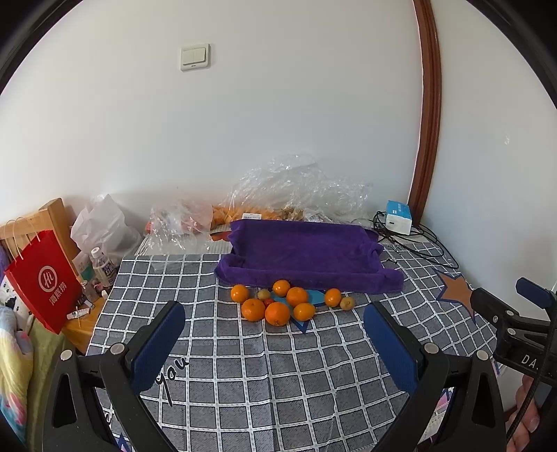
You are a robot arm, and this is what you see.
Prompt: How far does the camera sit from the spot at 231,176?
Response: Measured from the camera, the spot at 231,176 is 63.3 cm away.

Prompt: The spot at 223,84 — depth?
Response: The spot at 223,84 is at a depth of 48.0 cm.

Prompt: Give the depth of the spot at 338,105 relative to the camera.
Response: From the viewpoint of this photo, the spot at 338,105 is 54.4 cm away.

Prompt: Quick sanity check: the spot at 428,118 more than 100 cm out from the camera?
Response: no

